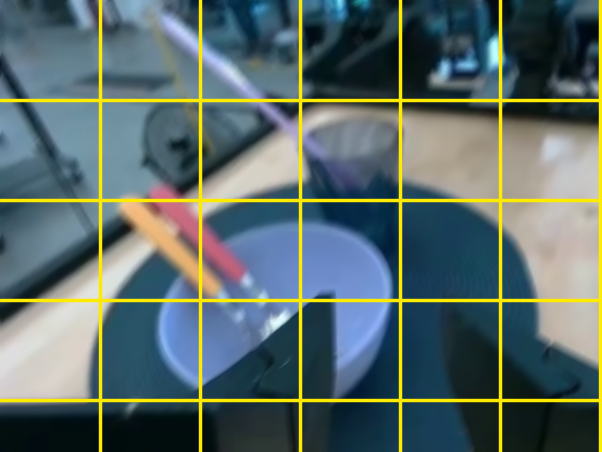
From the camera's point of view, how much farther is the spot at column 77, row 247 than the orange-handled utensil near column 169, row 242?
The front-to-back separation from the orange-handled utensil near column 169, row 242 back to the spot at column 77, row 247 is 0.169 m.
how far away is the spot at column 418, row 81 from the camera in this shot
The spot at column 418, row 81 lies at roughly 0.331 m from the camera.
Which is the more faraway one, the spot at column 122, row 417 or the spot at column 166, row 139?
Comparing the spot at column 122, row 417 with the spot at column 166, row 139, the object at greater depth is the spot at column 166, row 139.
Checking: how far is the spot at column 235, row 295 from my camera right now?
The spot at column 235, row 295 has a depth from the camera of 0.302 m.
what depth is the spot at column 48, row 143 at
From where the picture was taken, the spot at column 48, row 143 is about 2.846 m away.
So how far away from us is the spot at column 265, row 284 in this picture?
The distance from the camera to the spot at column 265, row 284 is 0.328 m.
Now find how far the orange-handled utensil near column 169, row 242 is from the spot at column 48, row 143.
In the real scene, the spot at column 48, row 143 and the orange-handled utensil near column 169, row 242 are separated by 3.004 m, point to point.
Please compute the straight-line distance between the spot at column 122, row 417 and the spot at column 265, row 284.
The straight-line distance between the spot at column 122, row 417 and the spot at column 265, row 284 is 0.293 m.
